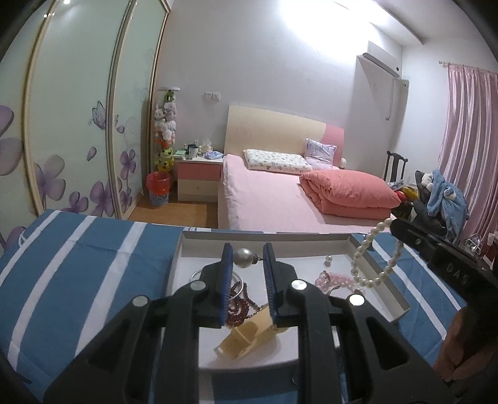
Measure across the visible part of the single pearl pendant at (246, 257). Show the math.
True size ≈ 1.3 cm
Endpoints: (240, 268), (251, 251)
Size in the image = √((251 − 240)² + (268 − 251)²) = 20 px
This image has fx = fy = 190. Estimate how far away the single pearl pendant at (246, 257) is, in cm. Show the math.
Distance from the camera = focal length × true size / size in the image = 190 × 1.3 / 20 = 12.3 cm
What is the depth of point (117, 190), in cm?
125.6
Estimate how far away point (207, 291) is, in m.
0.074
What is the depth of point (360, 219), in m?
1.187
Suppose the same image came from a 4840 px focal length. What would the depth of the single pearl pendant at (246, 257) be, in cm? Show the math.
Distance from the camera = focal length × true size / size in the image = 4840 × 1.3 / 20 = 314.6 cm
